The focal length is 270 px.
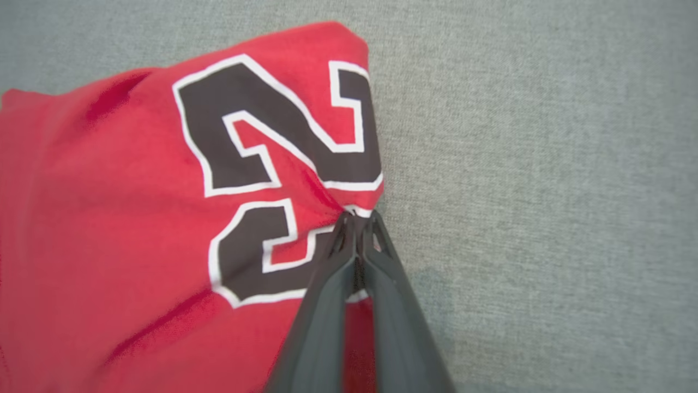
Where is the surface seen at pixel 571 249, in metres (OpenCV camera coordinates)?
(0.093, 0.023, 0.110)

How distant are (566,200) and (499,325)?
0.06 m

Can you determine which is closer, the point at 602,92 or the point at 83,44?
the point at 602,92

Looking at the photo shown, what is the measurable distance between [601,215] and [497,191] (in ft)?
0.14

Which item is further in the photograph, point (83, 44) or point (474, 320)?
point (83, 44)

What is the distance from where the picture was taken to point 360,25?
143mm

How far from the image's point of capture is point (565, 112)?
121 mm

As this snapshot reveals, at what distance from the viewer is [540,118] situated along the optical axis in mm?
122

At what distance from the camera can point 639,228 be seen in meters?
0.11

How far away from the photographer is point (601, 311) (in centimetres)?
10.5

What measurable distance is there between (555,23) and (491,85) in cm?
5.2

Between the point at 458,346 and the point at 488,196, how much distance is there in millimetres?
64

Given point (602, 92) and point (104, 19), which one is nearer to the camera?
point (602, 92)

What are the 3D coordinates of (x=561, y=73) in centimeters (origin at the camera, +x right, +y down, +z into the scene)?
(10.3, -5.8, 12.6)

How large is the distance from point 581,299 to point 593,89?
0.10m

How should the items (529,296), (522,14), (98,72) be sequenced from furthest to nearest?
1. (98,72)
2. (522,14)
3. (529,296)

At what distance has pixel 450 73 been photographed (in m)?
0.13

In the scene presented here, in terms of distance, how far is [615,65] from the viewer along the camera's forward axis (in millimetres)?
125

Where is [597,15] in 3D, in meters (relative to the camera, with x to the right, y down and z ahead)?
(0.131, -0.094, 0.133)

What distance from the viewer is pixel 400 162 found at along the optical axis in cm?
12.4

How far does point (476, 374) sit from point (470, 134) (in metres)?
0.10

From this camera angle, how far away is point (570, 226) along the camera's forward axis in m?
0.11

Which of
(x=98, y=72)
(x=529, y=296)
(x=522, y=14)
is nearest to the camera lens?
(x=529, y=296)
